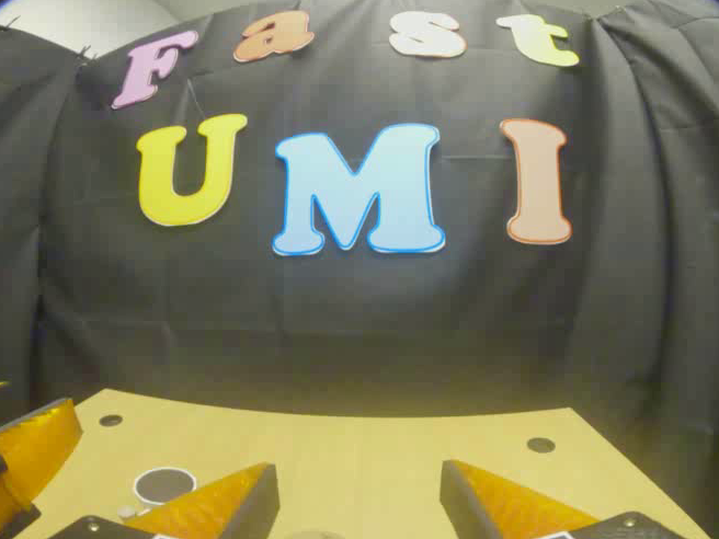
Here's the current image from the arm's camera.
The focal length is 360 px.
Q: Does pixel (613, 482) sit beyond the 700 mm mark from the camera? Reply YES or NO.
A: NO.
Q: Is pixel (120, 317) farther from the camera than pixel (582, 385), or is it the other way around?
A: Pixel (120, 317).
Q: Tell me how far into the scene pixel (104, 187) sits, measured from the camera. No need to be exact.
A: Approx. 728 mm.
Q: Assess if pixel (558, 265) is at a larger distance from the camera than pixel (107, 433). Reply YES or NO.
A: YES.
Q: How far off is pixel (123, 355) from whoever took this picture? No need to be exact.
A: Approx. 713 mm.
